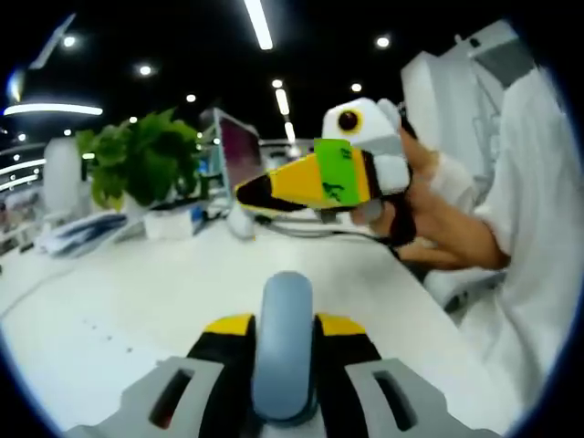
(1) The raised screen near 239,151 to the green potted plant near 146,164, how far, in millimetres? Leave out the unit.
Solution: 278
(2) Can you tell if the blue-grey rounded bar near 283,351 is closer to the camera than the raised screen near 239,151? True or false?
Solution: true
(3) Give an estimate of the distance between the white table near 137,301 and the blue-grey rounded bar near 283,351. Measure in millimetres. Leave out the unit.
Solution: 159
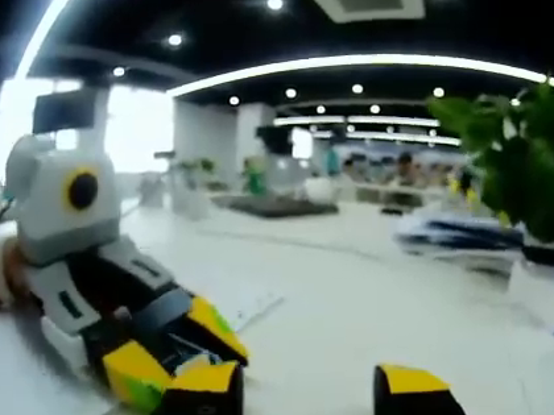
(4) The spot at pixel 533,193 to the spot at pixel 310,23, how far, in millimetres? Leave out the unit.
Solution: 3676
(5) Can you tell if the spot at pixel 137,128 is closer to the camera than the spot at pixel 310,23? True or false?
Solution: false
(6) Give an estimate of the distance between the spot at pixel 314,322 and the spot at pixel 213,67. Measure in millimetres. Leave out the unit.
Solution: 5167
